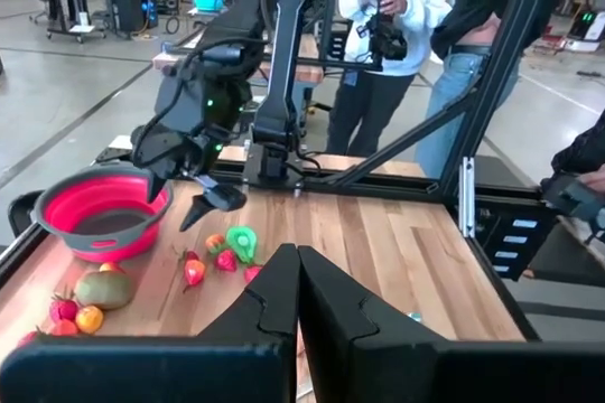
the green fruit located at (103,287) width (real): 5 cm
the green fruit located at (103,287) maximum length: 7 cm
less depth (the red toy strawberry located at (227,256) vs the green fruit located at (103,287)): the green fruit
straight-line distance the green fruit located at (103,287) to the red toy strawberry located at (227,256): 18 cm
